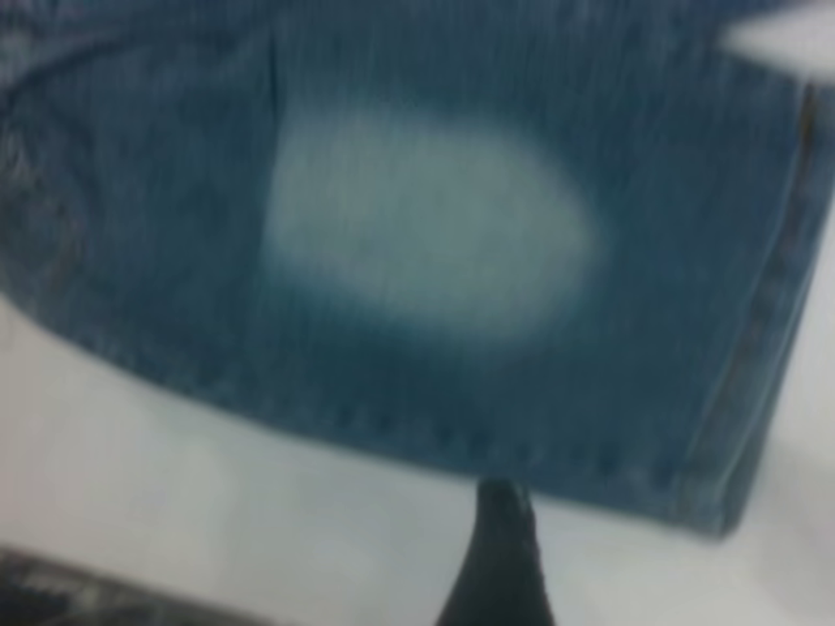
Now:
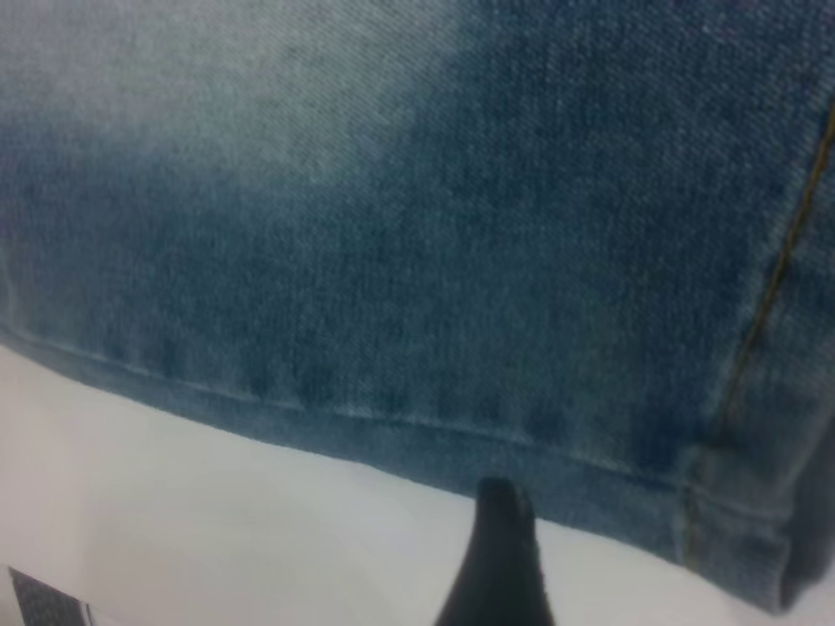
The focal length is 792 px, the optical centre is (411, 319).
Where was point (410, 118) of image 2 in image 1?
[556, 320]
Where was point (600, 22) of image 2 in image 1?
[652, 294]
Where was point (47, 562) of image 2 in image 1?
[199, 587]
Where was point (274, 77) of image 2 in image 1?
[484, 292]
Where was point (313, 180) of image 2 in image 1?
[497, 342]
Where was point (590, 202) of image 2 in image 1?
[641, 366]
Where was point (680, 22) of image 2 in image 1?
[685, 300]
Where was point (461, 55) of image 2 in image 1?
[586, 297]
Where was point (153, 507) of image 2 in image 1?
[318, 536]
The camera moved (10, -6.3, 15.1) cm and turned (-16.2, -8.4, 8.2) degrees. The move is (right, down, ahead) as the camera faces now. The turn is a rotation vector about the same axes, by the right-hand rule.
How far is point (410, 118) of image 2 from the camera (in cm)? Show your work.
Same point in image 1: (556, 320)
Lens distortion: small
Corrected for the turn = (556, 320) rotated by (16.2, 8.4, -8.2) degrees = (672, 54)
Disparity in x = 672 − 410 = 262 px
Pixels from centre = 672 − 411 = 261 px
Depth = (focal length × move right − pixels from centre × move ahead) ÷ disparity = (792 × 10 − 261 × 15.1) ÷ 262 = (7920 − 3941.1) ÷ 262 = 3978.9 ÷ 262 = 15.2 cm
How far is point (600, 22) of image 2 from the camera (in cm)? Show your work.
Same point in image 1: (652, 294)
Lens distortion: small
Corrected for the turn = (652, 294) rotated by (16.2, 8.4, -8.2) degrees = (781, 5)
Disparity in x = 781 − 600 = 181 px
Pixels from centre = 781 − 411 = 370 px
Depth = (focal length × move right − pixels from centre × move ahead) ÷ disparity = (792 × 10 − 370 × 15.1) ÷ 181 = (7920 − 5587) ÷ 181 = 2333 ÷ 181 = 12.9 cm
